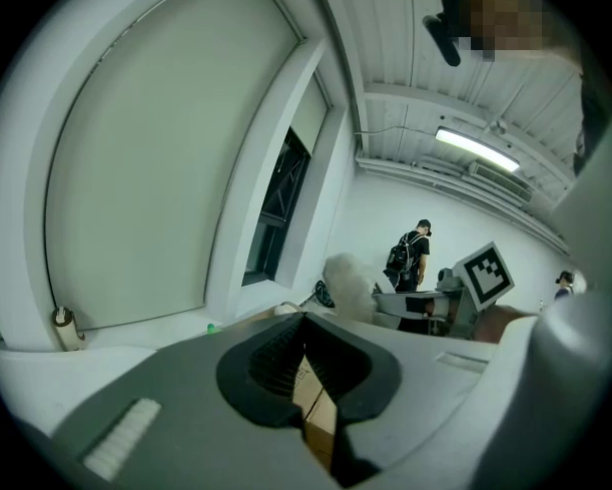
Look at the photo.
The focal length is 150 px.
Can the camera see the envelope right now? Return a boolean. False
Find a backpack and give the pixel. [411, 257]
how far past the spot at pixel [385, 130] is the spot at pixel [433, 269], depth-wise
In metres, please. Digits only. 0.48
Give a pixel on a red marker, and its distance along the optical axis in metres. Red marker not visible
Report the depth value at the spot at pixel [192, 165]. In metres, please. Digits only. 0.55
